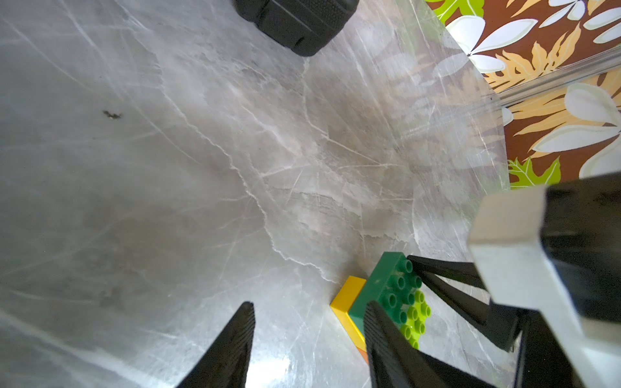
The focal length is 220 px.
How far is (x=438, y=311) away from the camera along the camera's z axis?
0.926 ft

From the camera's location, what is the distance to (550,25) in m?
0.443

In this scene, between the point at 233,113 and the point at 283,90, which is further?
the point at 283,90

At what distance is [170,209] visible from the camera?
0.124m

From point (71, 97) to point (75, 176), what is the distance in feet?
0.119

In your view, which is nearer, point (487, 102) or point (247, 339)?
point (247, 339)

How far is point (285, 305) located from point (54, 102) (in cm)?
16.5

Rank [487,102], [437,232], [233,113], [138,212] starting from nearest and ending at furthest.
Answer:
[138,212]
[233,113]
[437,232]
[487,102]

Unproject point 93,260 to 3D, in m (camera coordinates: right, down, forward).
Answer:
(-0.103, 0.031, 0.103)

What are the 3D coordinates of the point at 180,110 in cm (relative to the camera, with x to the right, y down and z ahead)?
(-7.8, -4.7, 13.3)

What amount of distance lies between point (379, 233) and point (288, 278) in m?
0.114

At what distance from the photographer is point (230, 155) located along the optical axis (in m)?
0.148

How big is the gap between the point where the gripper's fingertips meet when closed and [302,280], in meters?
0.076

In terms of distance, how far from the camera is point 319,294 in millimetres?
177

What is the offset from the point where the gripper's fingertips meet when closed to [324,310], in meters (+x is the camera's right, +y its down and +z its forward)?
(0.012, 0.041, 0.083)

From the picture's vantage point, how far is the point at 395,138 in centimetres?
27.0

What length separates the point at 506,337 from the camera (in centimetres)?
14.2

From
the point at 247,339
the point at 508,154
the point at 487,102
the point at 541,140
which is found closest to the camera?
the point at 247,339

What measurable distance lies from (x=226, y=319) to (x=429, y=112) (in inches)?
14.34

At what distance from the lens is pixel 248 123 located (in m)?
0.158

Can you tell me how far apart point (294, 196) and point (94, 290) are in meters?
0.121

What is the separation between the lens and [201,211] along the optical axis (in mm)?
133

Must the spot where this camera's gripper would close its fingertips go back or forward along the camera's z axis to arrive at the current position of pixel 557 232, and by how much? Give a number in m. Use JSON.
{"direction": "back", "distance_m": 0.037}

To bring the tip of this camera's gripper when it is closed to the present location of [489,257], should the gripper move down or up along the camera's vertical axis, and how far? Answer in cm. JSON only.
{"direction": "up", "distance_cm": 3.0}

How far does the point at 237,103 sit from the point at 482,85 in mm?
617

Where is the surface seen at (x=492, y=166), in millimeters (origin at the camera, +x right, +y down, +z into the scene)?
(412, -54, 489)

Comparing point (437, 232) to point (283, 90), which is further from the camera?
point (437, 232)
